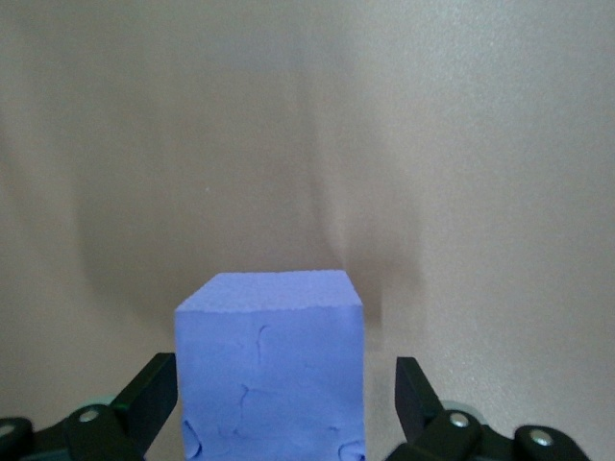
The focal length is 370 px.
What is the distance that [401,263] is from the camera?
16.9cm

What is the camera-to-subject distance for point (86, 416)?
0.336 feet

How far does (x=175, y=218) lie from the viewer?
0.599 feet

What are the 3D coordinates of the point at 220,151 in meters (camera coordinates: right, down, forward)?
(-0.042, -0.039, 0.176)

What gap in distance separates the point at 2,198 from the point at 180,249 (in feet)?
0.337

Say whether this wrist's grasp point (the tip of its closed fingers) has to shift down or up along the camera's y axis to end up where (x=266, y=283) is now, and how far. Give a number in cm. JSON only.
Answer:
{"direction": "up", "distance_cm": 4.2}

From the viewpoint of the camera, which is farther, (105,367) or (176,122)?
(105,367)

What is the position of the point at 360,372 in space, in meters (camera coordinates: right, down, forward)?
(0.016, 0.043, 0.115)

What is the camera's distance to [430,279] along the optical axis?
0.168m

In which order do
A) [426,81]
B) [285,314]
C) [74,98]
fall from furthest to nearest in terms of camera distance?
1. [74,98]
2. [426,81]
3. [285,314]

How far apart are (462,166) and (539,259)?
5.2cm

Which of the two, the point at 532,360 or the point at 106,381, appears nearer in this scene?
the point at 532,360

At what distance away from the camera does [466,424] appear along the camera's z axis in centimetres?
10.2

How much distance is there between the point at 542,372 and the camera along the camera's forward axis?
165mm

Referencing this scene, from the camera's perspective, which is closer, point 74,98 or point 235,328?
point 235,328

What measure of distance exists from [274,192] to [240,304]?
0.069 metres

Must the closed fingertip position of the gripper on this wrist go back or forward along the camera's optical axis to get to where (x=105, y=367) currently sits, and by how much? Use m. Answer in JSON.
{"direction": "forward", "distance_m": 0.033}

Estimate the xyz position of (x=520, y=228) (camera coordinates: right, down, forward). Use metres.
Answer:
(0.091, -0.003, 0.160)

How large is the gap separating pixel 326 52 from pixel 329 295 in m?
0.108

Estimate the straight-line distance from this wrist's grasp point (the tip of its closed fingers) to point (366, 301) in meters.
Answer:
0.049

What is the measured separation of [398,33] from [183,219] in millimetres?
130

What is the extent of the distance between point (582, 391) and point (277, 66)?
19.9 centimetres

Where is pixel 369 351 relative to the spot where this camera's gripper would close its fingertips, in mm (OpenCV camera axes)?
(38, -7, 11)

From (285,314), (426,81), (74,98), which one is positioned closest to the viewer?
(285,314)

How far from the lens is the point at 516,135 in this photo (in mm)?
156

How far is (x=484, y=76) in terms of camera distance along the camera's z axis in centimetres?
15.6

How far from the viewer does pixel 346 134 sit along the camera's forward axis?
167 millimetres
